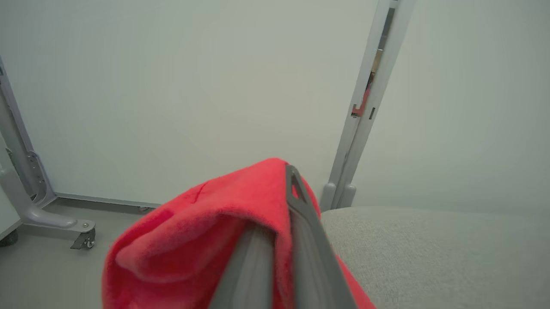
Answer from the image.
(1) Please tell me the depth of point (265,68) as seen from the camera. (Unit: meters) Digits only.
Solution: 0.506
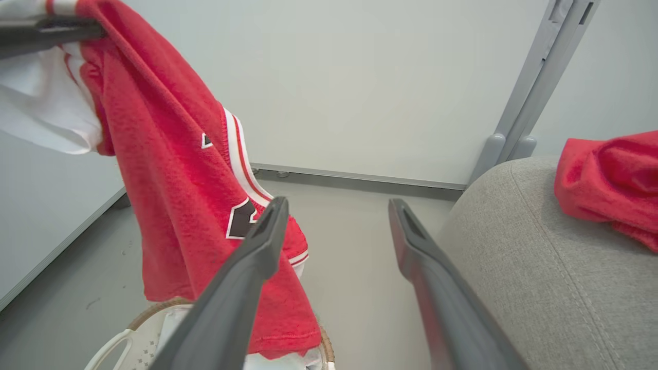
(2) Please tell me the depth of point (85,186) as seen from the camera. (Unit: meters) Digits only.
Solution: 0.533
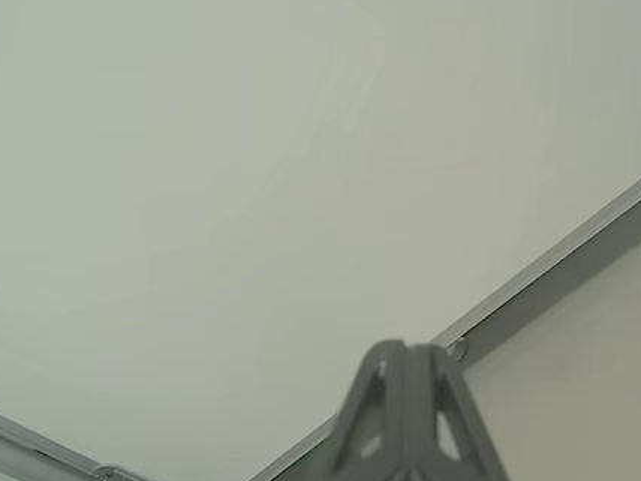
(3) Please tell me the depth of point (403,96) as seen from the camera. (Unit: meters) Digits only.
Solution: 0.615
